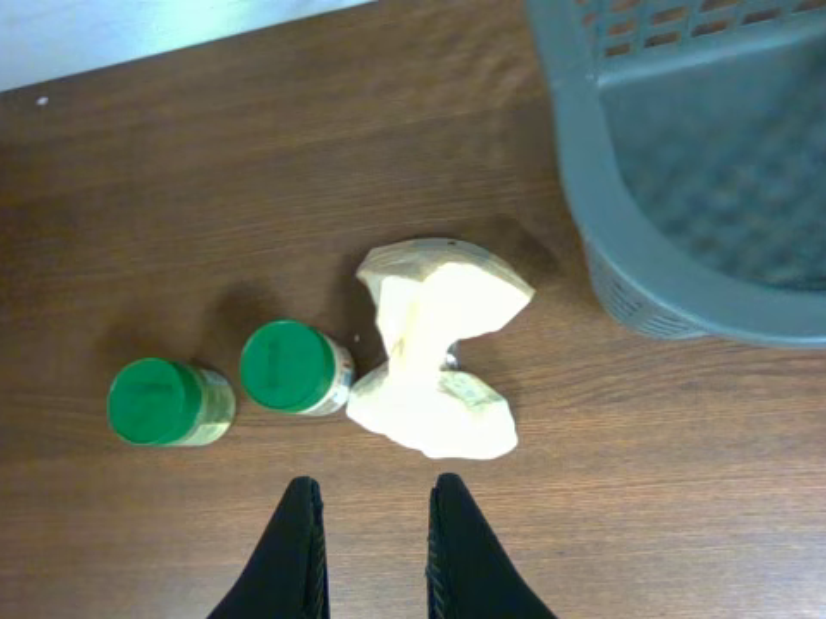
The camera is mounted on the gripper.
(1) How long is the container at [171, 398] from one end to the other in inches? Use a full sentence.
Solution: Physically, the container at [171, 398] is about 3.8 inches in length.
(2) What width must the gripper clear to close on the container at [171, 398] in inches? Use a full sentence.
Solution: For the container at [171, 398], the width is 2.5 inches.
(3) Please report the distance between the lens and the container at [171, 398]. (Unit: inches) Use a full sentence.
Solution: From where the picture was taken, the container at [171, 398] is about 16.3 inches away.
